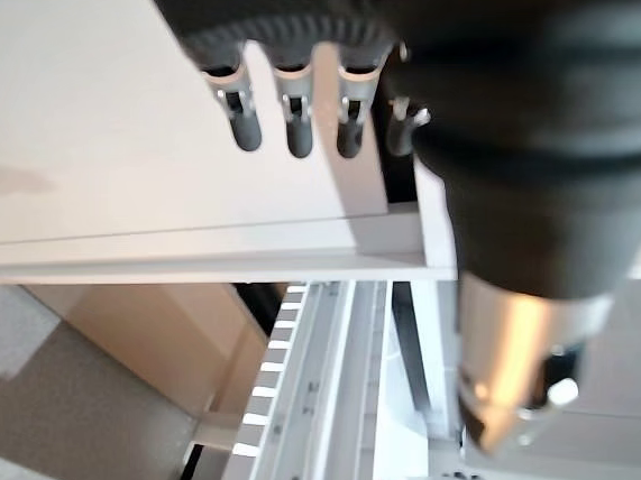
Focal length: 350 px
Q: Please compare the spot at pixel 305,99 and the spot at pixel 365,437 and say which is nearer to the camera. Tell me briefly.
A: The closer one is the spot at pixel 305,99.
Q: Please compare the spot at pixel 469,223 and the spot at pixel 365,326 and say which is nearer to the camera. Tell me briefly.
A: The closer one is the spot at pixel 469,223.
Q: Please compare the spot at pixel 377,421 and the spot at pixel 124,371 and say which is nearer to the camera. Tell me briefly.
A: The closer one is the spot at pixel 377,421.
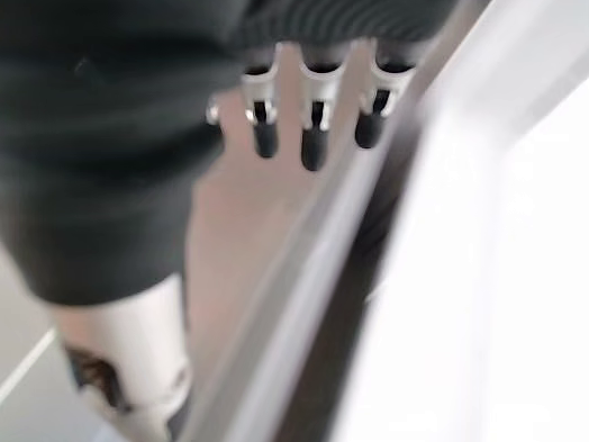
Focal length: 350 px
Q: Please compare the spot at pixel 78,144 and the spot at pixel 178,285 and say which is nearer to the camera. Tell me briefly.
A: The closer one is the spot at pixel 78,144.
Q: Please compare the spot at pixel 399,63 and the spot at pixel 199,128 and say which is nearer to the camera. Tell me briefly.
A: The closer one is the spot at pixel 199,128.
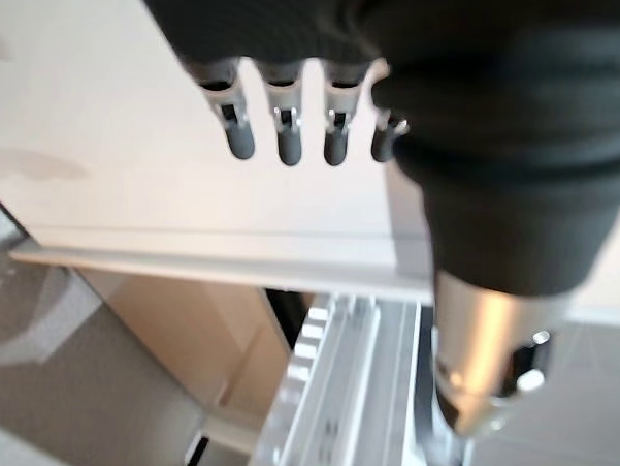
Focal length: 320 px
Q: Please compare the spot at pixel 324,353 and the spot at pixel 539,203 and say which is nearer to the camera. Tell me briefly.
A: The closer one is the spot at pixel 539,203.
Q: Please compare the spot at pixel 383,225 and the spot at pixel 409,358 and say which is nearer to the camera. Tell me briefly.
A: The closer one is the spot at pixel 383,225.
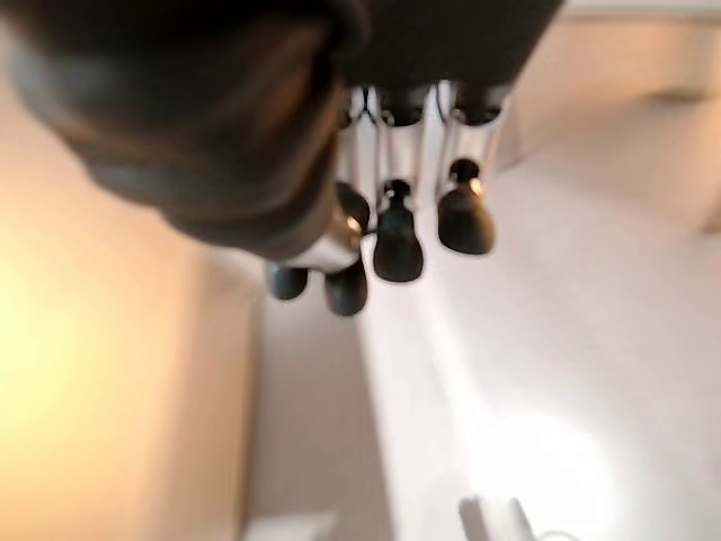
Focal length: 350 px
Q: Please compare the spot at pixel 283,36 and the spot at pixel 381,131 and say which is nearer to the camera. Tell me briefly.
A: The closer one is the spot at pixel 283,36.
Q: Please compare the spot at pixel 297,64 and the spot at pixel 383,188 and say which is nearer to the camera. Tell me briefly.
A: The closer one is the spot at pixel 297,64.
